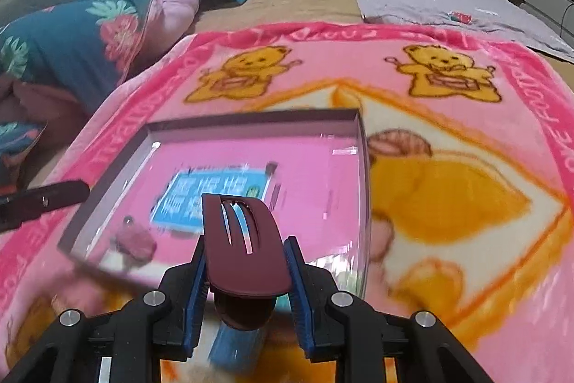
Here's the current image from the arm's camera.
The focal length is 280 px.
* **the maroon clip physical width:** 2.8 cm
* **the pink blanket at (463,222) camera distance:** 19.8 cm
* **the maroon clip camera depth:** 8.8 cm
